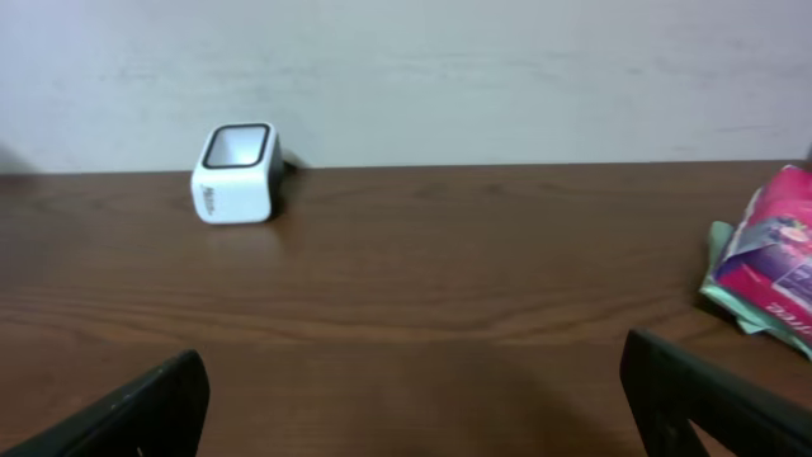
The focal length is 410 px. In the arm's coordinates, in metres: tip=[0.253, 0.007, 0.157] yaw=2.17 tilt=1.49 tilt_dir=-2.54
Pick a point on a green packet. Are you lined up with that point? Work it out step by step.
Green packet: pixel (754, 319)
Spot straight below the gripper: below the image
Offset right in the image ≈ 0.256 m
Offset up in the image ≈ 0.165 m
Image right, in the arm's axes = (cos(yaw), sin(yaw)) = (cos(2.17), sin(2.17)) = (-0.564, 0.826)
Image up, in the arm's axes = (-sin(yaw), cos(yaw)) = (-0.826, -0.564)
Move = offset right × image right + offset up × image up = 0.256 × (-0.564, 0.826) + 0.165 × (-0.826, -0.564) = (-0.281, 0.118) m
Target = tip + move = (0.253, 0.007) + (-0.281, 0.118) = (-0.028, 0.125) m
Length of the move = √((-0.281)² + 0.118²) = 0.305 m
Lined up (within 0.02 m)? 0.305 ≥ 0.02, so no
